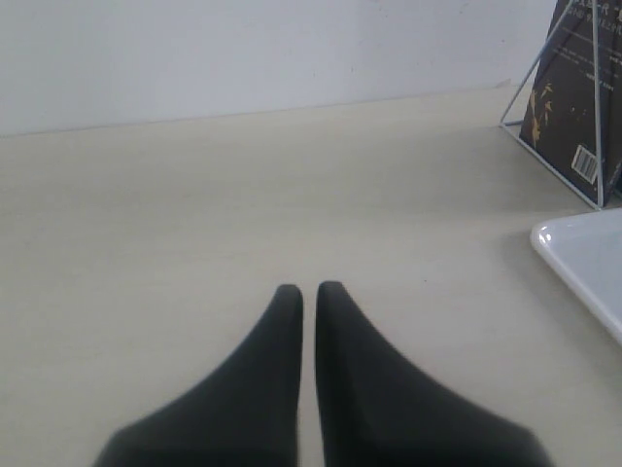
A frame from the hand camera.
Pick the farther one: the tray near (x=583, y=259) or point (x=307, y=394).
the tray near (x=583, y=259)
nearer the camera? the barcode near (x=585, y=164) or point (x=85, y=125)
the barcode near (x=585, y=164)
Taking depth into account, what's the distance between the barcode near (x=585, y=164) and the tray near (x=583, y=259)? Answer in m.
0.123 meters
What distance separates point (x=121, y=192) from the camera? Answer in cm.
52.3 centimeters
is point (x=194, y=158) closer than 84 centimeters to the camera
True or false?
true
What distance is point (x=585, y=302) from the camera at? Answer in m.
0.350 meters
